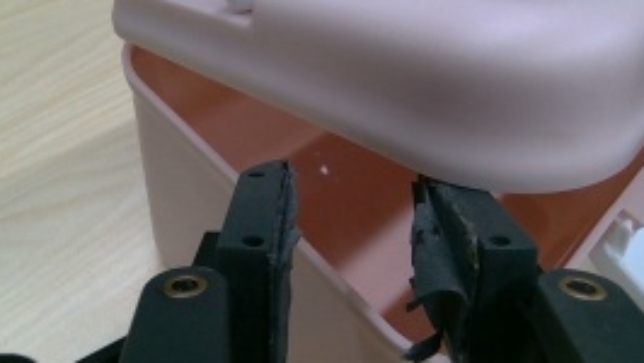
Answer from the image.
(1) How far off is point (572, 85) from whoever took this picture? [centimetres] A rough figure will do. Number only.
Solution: 10
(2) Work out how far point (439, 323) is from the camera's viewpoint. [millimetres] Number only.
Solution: 84
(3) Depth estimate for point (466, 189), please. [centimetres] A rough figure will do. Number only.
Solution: 9
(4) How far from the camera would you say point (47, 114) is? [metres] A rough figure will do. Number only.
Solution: 0.31
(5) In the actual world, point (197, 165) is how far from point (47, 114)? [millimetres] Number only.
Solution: 189
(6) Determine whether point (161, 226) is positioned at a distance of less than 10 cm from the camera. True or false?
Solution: False.
